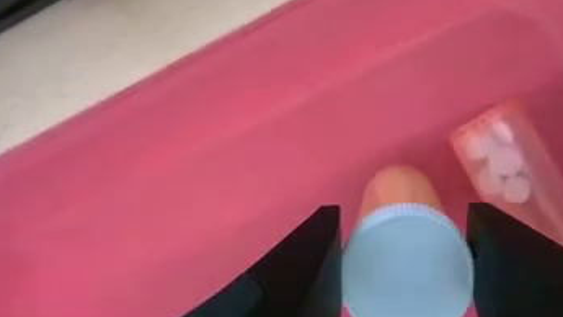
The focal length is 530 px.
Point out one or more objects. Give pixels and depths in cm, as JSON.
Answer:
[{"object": "white-capped bottle", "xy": [402, 268], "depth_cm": 9.7}]

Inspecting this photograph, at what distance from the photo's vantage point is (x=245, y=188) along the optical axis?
0.18 metres

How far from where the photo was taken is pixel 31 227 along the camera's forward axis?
0.651 feet

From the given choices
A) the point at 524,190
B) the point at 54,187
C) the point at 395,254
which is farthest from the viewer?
the point at 54,187

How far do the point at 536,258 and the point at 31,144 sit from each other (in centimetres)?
16.7

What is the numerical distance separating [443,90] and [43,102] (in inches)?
5.33

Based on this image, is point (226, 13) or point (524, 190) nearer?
point (524, 190)

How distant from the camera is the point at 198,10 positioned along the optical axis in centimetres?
17.7

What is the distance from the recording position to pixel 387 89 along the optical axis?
0.537 feet

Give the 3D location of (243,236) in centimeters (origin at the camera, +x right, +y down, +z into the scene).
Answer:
(-1.2, 2.5, 17.8)

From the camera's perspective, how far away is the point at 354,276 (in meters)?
0.10

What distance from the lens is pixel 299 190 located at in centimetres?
17.3

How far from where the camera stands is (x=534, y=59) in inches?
5.97

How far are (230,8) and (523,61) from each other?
0.310 ft

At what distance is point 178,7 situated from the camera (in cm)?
17.9

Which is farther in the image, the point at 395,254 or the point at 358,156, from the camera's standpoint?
the point at 358,156

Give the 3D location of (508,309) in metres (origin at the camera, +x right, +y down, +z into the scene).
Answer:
(0.035, 0.024, 0.079)

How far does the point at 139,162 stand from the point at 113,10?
0.170ft
